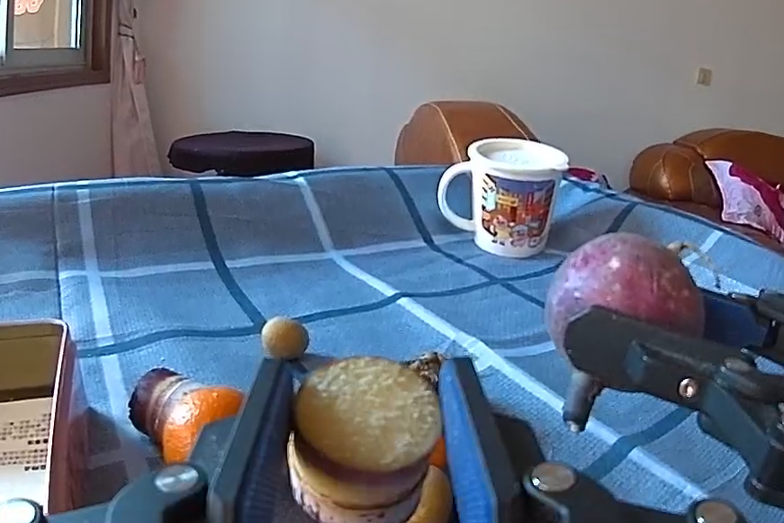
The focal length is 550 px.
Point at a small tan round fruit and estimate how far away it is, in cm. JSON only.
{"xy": [284, 337], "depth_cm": 31.4}
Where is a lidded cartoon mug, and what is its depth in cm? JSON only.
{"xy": [511, 200], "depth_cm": 49.8}
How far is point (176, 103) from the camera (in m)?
2.545
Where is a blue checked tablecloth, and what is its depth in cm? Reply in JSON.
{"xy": [201, 267], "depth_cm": 43.0}
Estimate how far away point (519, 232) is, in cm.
51.3
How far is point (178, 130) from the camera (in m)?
2.582
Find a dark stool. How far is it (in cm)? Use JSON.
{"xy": [241, 152], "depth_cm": 206.7}
